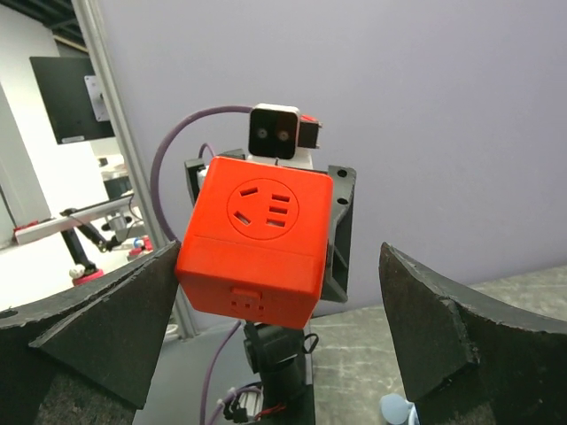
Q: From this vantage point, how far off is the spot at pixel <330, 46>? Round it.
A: Estimated at 28 inches.
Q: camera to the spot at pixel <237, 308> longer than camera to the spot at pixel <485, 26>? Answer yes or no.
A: no
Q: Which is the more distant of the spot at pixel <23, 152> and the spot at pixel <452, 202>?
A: It's the spot at pixel <23, 152>.
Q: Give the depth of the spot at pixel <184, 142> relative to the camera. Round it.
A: It's 30 inches away.
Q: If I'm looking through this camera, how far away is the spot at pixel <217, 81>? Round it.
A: Around 29 inches.
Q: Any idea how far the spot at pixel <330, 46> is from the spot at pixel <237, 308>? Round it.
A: About 27 inches.
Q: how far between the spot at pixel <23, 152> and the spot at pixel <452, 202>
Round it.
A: About 117 inches.
